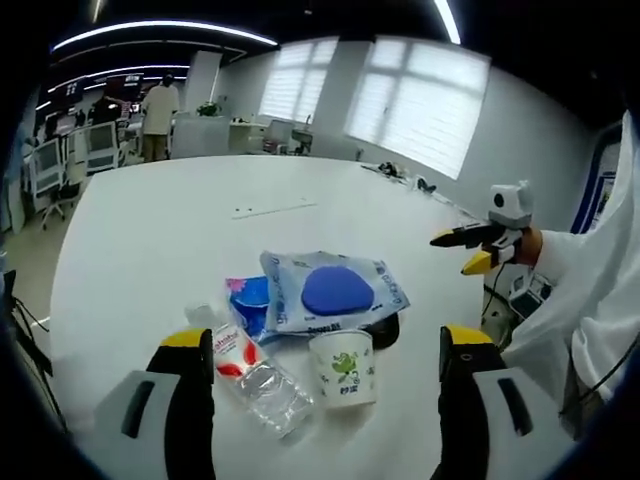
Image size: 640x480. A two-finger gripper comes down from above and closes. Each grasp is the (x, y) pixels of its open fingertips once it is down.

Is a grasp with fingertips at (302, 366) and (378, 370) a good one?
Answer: Yes

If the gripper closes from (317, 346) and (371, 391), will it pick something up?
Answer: No

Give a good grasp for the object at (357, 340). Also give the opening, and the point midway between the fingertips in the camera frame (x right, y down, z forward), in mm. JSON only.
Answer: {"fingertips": [[306, 375], [378, 371]], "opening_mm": 83, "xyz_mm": [20, 145, 190]}

